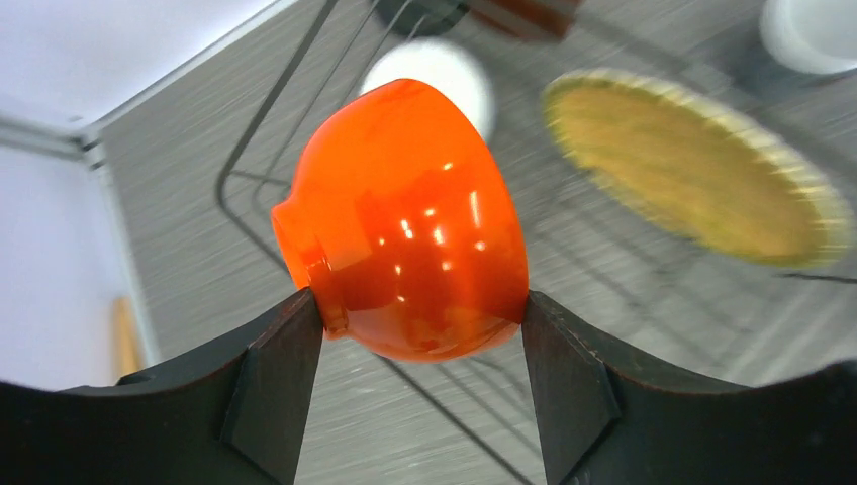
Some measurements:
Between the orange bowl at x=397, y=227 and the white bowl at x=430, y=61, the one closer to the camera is the orange bowl.
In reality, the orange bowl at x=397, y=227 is 70 mm wide.
